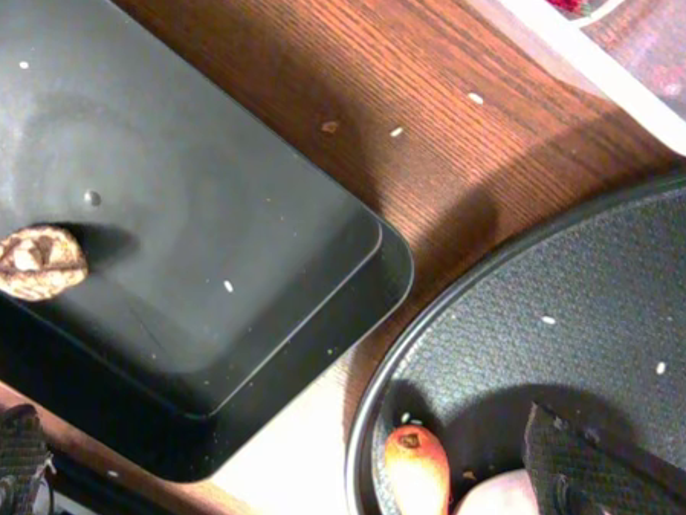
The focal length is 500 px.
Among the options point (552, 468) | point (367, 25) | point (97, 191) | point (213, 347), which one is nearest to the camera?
point (552, 468)

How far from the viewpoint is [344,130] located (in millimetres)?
223

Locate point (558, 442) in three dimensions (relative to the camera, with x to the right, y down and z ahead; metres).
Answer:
(0.036, 0.032, 0.089)

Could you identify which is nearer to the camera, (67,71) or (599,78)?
(599,78)

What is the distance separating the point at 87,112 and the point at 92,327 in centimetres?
11.8

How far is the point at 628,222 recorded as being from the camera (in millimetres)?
240

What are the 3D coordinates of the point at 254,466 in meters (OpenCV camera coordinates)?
(-0.057, 0.133, 0.310)

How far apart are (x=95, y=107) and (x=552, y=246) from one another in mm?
222

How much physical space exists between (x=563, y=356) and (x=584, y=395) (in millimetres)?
29

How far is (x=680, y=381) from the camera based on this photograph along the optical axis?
278mm

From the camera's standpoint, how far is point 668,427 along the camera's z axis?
29.1 centimetres

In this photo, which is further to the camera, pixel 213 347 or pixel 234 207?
pixel 213 347

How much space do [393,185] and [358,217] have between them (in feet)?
0.072

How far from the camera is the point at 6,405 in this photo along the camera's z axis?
0.961 ft

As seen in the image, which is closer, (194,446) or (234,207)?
(234,207)

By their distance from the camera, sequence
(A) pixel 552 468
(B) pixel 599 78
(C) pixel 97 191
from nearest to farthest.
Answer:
(A) pixel 552 468 → (B) pixel 599 78 → (C) pixel 97 191

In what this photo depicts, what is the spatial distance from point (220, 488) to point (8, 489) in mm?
267

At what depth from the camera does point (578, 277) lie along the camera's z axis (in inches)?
9.91

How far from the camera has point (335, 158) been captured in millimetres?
228

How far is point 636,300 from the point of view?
257 millimetres

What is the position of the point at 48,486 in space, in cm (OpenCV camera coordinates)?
(-18.0, 14.0, 28.3)

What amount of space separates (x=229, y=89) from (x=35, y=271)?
0.405 feet

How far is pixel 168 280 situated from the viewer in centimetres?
25.0
